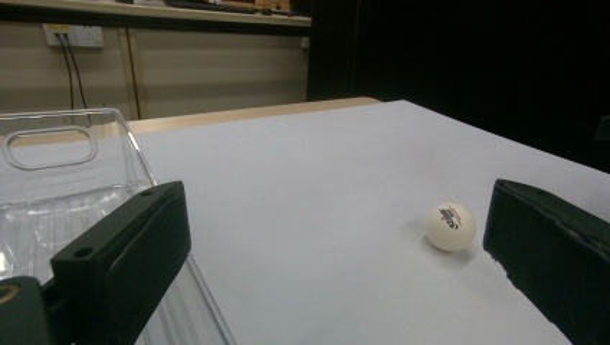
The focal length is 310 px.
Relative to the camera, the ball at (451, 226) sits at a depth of 24 cm.
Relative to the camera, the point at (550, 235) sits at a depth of 6 cm.
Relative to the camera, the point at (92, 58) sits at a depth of 121 cm.
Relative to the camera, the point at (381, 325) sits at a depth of 19 cm.
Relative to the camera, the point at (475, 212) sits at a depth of 32 cm.
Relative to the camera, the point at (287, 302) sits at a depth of 20 cm.
